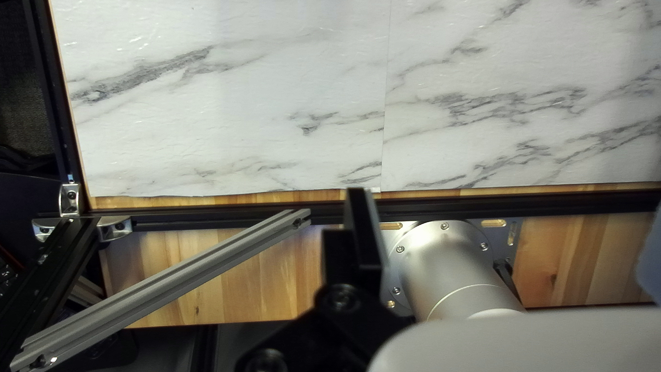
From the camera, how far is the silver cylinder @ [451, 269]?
19.3 inches.
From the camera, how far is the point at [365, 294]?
4.1 inches.
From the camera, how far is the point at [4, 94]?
51.5 inches.
